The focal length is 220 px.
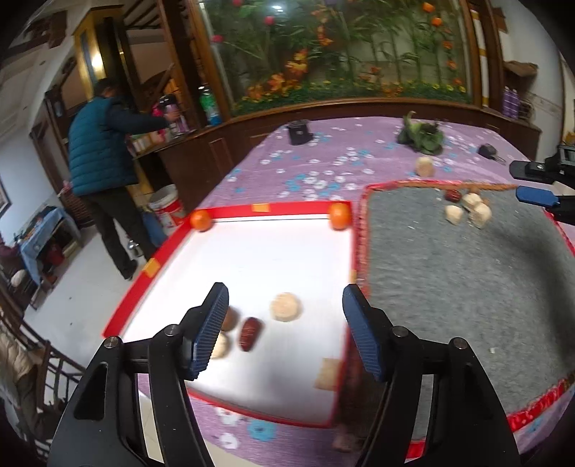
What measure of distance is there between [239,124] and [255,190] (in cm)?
121.6

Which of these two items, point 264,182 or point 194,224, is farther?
point 264,182

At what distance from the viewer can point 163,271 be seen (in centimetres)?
28.4

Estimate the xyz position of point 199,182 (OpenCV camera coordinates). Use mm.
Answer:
(-663, -412, 1612)

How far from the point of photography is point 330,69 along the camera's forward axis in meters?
1.10

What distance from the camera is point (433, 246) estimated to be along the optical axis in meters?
0.22

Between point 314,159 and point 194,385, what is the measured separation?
0.47m

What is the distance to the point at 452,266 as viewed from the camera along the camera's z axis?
19.4 cm

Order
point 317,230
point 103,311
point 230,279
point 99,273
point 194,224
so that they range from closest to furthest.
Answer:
point 230,279
point 317,230
point 194,224
point 103,311
point 99,273

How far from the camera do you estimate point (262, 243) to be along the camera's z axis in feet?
0.96

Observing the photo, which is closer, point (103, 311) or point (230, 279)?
point (230, 279)

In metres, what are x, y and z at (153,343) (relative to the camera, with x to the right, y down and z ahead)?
(-0.047, 0.039, 0.062)

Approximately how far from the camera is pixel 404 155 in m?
0.42

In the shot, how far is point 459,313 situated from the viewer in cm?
15.2

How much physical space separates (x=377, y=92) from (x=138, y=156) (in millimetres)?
1942

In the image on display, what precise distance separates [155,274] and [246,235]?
0.477ft

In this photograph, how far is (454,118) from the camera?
98.9cm

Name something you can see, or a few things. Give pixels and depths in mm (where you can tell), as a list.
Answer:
- grey mat (449,273): 188 mm
- black cup (300,132): 559 mm
- brown fruit (230,318)
- purple flowered cloth (323,169): 433 mm
- red date (454,195): 260 mm
- black key fob (487,151)
